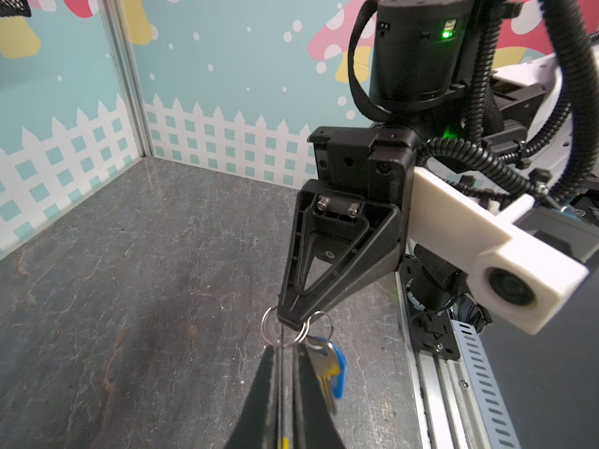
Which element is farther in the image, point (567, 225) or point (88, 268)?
point (88, 268)

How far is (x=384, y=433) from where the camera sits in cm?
33.0

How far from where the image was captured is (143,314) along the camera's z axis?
15.06 inches

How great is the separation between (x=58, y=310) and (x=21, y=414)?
129 millimetres

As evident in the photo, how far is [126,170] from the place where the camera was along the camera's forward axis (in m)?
0.67

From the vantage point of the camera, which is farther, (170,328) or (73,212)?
(73,212)

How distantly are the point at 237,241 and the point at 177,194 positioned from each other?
0.22 meters

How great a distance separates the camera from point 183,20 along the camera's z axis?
0.54 metres

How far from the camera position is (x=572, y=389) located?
41.2 cm

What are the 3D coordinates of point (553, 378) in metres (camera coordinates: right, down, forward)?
(0.390, 0.222, 0.420)

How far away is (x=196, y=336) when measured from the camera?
373mm

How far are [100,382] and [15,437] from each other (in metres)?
0.08

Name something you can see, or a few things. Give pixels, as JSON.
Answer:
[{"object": "small split ring", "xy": [263, 326]}]

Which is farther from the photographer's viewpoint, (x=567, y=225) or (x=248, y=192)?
(x=248, y=192)

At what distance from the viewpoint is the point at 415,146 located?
0.453ft

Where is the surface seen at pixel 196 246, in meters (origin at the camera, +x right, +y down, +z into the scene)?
(-0.209, 0.041, 0.498)

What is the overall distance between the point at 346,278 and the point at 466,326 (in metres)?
0.44

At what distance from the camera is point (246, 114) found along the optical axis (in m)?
0.65
